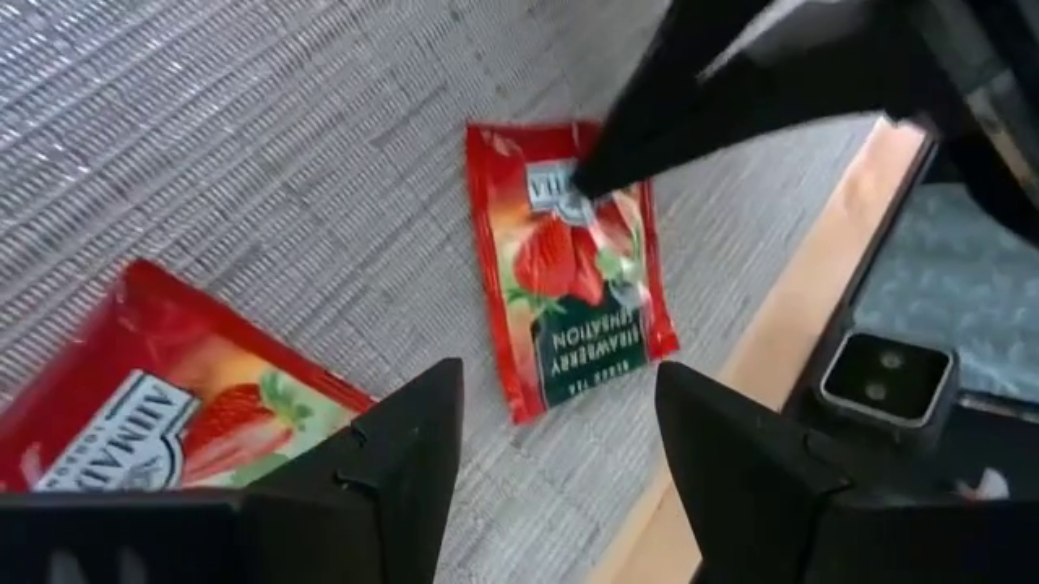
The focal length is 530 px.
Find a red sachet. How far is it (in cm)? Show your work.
Pixel: (582, 330)
Opposite edges: (547, 125), (594, 387)
Size in pixels = sqrt((594 - 547)^2 + (387 - 125)^2) = 266 px
Physical size: about 7.9 cm
Depth = focal length * physical size / size in pixels = 530 * 7.9 / 266 = 15.7 cm
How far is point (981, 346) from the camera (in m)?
1.964
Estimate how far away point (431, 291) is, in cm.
13.0
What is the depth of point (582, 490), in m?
0.176
